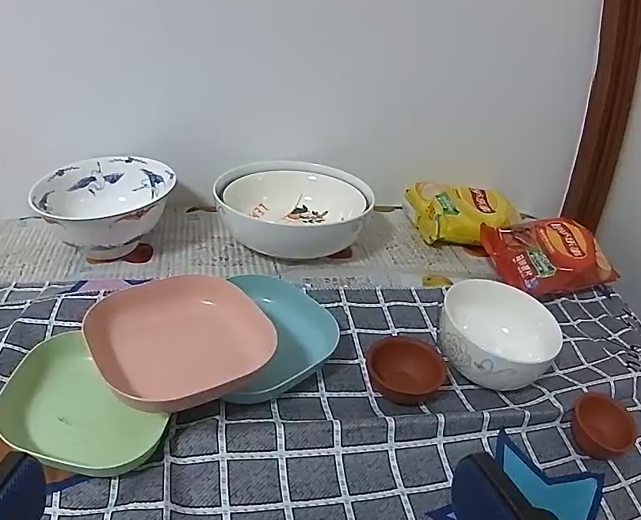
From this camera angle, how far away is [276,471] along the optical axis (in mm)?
324

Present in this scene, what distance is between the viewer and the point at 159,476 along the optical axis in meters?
0.30

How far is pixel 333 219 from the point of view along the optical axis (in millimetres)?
643

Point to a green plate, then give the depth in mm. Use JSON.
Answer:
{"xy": [71, 415], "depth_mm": 339}

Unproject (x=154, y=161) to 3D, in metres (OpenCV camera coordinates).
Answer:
(-0.210, -0.131, 0.600)

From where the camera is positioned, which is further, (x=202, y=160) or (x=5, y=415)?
(x=202, y=160)

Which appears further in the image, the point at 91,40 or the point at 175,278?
the point at 91,40

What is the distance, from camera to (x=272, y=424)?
343 mm

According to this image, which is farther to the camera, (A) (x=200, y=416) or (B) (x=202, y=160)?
(B) (x=202, y=160)

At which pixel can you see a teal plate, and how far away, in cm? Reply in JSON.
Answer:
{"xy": [299, 334], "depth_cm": 45.8}

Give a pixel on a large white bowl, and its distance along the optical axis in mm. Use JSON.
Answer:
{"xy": [292, 210], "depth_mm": 660}

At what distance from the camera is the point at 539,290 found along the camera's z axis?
21.15 inches

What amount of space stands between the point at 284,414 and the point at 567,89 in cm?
70.2

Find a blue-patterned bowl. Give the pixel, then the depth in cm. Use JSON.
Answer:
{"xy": [101, 199], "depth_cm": 60.2}

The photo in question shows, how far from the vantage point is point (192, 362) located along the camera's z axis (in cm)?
37.5

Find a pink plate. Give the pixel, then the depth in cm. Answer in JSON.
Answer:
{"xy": [178, 349], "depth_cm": 38.4}

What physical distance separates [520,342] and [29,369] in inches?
17.95

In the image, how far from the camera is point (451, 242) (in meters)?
0.67

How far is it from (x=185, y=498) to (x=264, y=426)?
0.260ft

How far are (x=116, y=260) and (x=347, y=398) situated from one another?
0.33 metres

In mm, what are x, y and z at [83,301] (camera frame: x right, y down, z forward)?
(-235, 38, 444)

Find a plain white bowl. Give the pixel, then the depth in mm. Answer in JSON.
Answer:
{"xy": [500, 332], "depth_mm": 466}

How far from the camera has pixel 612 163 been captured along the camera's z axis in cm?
73.0
